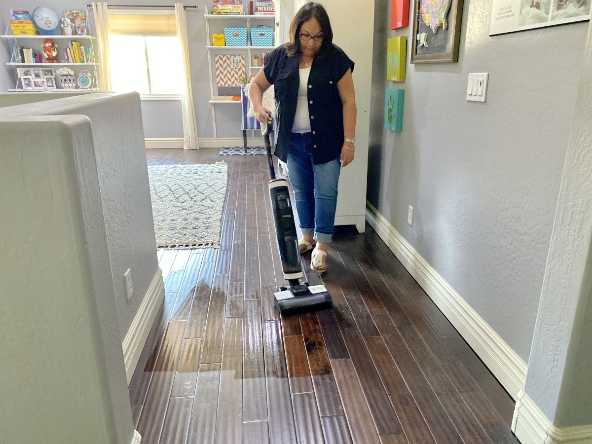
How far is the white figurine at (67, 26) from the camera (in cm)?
612.1
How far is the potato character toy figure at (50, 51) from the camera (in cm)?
617.6
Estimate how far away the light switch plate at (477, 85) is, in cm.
173.5
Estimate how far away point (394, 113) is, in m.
2.660
